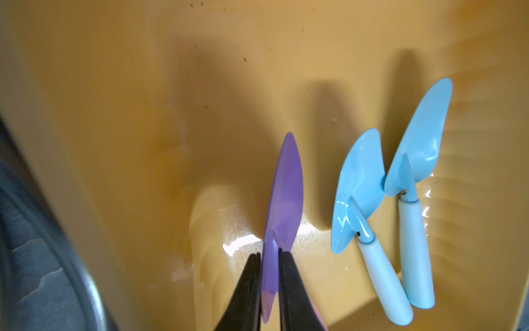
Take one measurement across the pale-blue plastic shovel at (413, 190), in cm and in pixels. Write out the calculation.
True size ≈ 17.1 cm
Edge pixels: (405, 292), (421, 100)
Size in pixels = √((421 - 405)² + (292 - 100)²) = 193 px
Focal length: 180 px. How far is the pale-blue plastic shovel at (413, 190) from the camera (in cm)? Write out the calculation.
Distance = focal length · true size / size in pixels = 180 · 17.1 / 193 = 15.9 cm
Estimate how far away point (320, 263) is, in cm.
16.1
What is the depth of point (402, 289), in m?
0.17
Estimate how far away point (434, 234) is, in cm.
19.7
